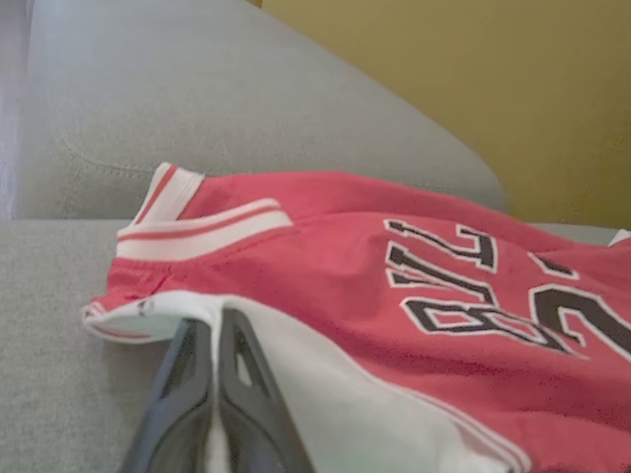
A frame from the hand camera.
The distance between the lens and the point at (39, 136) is 17.7 inches.
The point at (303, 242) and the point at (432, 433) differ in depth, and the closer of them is the point at (432, 433).
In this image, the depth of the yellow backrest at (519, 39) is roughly 27.9 inches.
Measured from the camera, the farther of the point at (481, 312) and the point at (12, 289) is the point at (481, 312).
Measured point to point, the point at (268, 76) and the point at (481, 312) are 19.1 inches apart.
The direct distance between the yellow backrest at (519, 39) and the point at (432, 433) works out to 27.0 inches.
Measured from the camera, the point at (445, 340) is 7.8 inches away.
